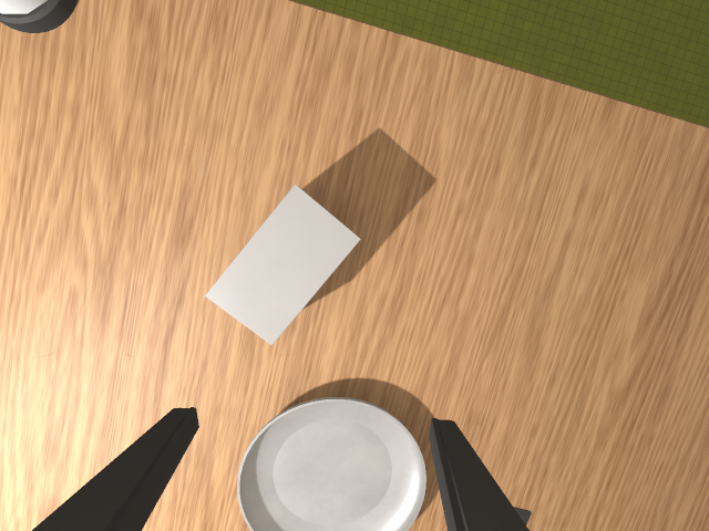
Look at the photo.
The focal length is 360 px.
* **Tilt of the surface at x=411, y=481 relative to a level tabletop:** 27°
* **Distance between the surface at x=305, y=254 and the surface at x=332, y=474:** 27 cm
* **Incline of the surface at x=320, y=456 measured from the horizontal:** 0°
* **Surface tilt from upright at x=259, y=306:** 90°
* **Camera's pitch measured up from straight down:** 10°
